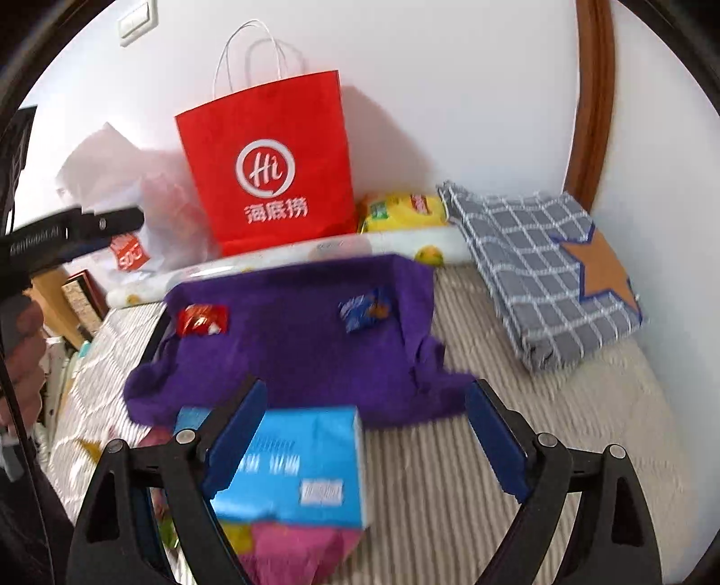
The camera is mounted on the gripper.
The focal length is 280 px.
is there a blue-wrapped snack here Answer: yes
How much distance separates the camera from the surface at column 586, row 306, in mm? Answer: around 270 mm
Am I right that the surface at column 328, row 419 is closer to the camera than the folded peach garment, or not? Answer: I'd need a view that shows the folded peach garment, and this one doesn't.
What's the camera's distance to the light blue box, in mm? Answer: around 154 mm
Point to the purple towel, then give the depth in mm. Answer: column 293, row 356, 285 mm
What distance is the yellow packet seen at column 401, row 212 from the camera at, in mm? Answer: around 412 mm
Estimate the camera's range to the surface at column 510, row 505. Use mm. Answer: around 160 mm
